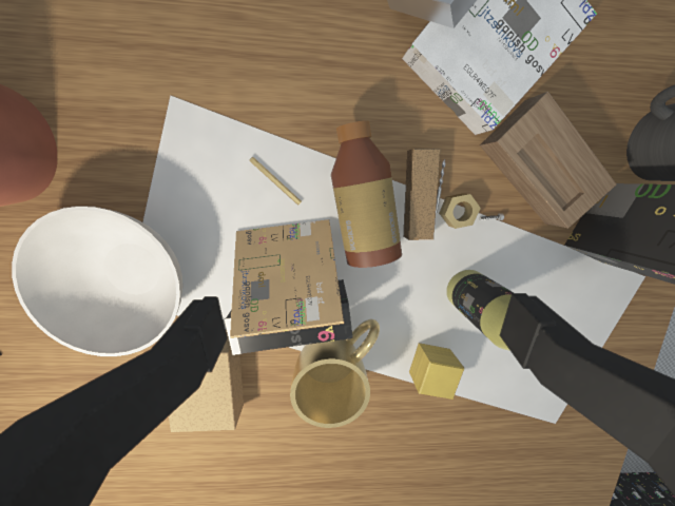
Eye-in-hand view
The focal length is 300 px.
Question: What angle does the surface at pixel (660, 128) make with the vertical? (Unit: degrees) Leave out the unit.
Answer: 1

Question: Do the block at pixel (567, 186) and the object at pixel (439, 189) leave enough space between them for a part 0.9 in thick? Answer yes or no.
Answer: Yes.

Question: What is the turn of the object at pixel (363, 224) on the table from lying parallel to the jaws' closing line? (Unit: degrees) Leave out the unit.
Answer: 80

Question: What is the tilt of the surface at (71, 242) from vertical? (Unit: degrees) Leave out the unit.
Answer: 38

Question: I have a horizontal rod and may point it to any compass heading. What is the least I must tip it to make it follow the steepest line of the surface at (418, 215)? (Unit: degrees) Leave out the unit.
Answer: 0

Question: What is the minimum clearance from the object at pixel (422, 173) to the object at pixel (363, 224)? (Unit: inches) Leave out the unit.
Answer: 0.4

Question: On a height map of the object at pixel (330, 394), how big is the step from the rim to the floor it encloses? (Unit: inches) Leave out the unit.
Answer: 2.2

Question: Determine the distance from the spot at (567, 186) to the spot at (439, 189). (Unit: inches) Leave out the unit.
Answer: 4.8

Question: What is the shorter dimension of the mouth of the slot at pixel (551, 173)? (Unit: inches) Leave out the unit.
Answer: 1.0

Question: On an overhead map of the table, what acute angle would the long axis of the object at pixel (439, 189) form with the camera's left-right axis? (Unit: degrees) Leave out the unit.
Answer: 85

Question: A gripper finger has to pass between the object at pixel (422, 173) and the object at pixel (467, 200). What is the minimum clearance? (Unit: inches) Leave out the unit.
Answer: 0.4

